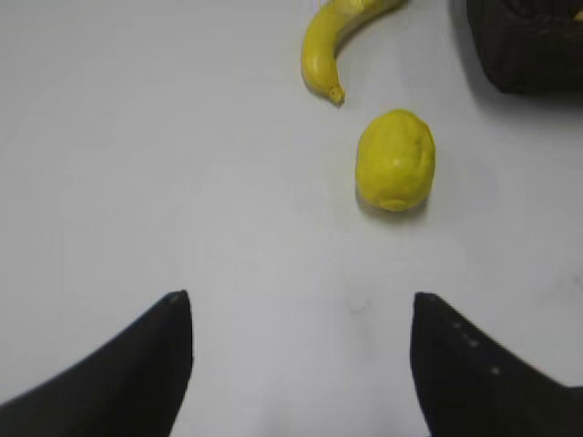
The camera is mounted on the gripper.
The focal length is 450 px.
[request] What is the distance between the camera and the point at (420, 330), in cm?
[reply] The point at (420, 330) sits about 11.1cm away.
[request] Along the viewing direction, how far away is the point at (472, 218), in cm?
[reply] Depth: 38.4cm.
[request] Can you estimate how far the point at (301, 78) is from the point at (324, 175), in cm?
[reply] 12.9cm
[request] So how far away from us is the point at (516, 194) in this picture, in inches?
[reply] 15.5in.
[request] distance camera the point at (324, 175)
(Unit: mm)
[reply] Around 417mm.
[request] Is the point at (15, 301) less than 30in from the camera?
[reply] Yes
